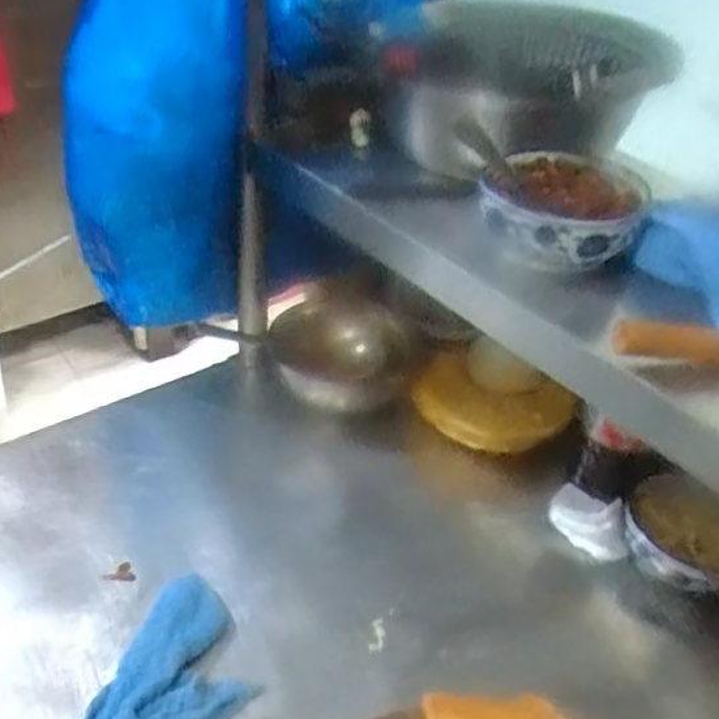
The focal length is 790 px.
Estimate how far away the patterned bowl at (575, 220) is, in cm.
59.9
